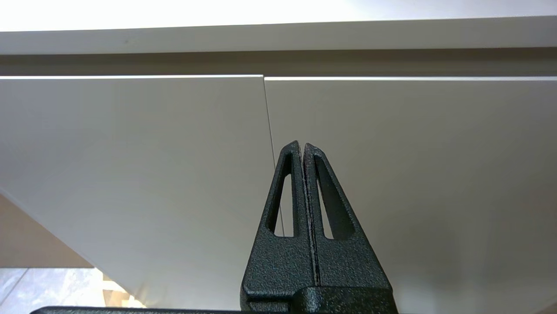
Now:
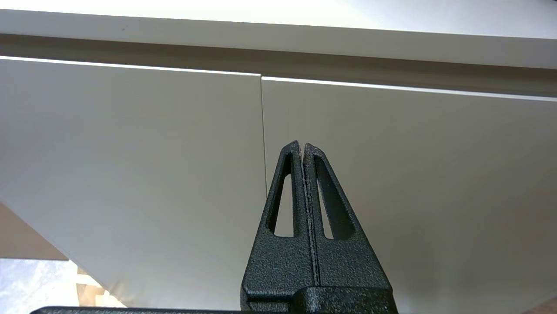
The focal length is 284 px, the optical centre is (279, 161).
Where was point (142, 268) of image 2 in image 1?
[163, 272]
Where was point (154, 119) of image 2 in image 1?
[163, 126]
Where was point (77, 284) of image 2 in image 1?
[104, 290]
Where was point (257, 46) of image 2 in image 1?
[257, 47]
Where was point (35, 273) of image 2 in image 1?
[65, 281]
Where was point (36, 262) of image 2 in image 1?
[65, 271]
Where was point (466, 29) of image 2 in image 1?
[468, 13]
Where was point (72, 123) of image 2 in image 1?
[86, 136]
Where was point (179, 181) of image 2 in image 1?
[192, 185]
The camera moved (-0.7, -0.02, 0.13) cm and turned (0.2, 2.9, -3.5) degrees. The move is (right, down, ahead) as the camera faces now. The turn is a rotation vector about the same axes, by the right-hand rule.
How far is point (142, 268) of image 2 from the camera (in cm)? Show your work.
Same point in image 1: (163, 272)
Lens distortion: small
With the camera's turn undone = (163, 272) rotated by (-0.2, -2.9, 3.5) degrees = (139, 268)
Disparity in x = 139 - 142 = -3 px, too small to triangulate
Depth by eye ≈ 63.7 cm
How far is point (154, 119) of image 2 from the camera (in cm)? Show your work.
Same point in image 1: (163, 126)
Lens distortion: small
With the camera's turn undone = (163, 126) rotated by (-0.2, -2.9, 3.5) degrees = (148, 119)
Disparity in x = 148 - 154 = -6 px, too small to triangulate
Depth by eye ≈ 31.8 cm
